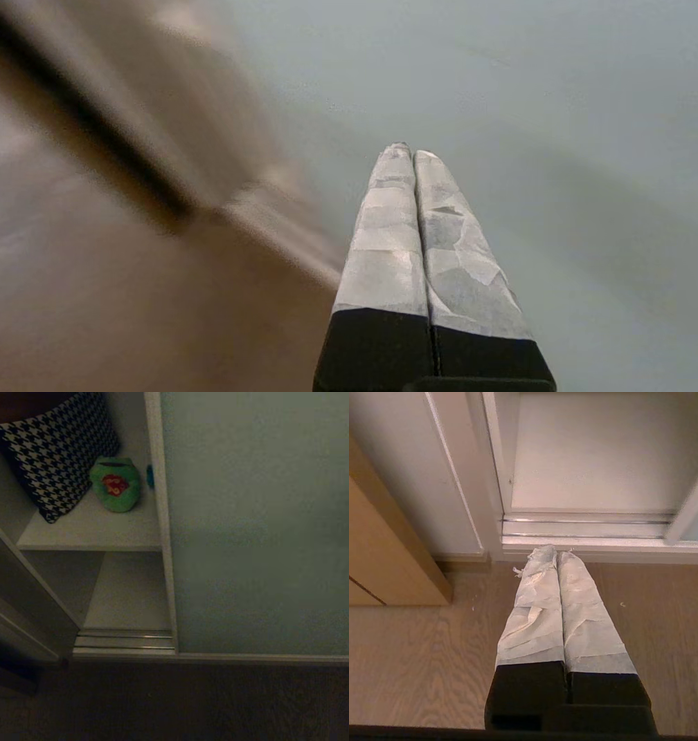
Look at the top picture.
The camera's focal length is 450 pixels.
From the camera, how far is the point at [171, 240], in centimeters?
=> About 115.4 centimeters
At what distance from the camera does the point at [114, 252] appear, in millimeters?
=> About 1177 millimeters
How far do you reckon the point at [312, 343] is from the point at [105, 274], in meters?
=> About 0.586 meters
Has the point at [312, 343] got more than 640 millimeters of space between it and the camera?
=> Yes
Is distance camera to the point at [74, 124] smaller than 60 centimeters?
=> No
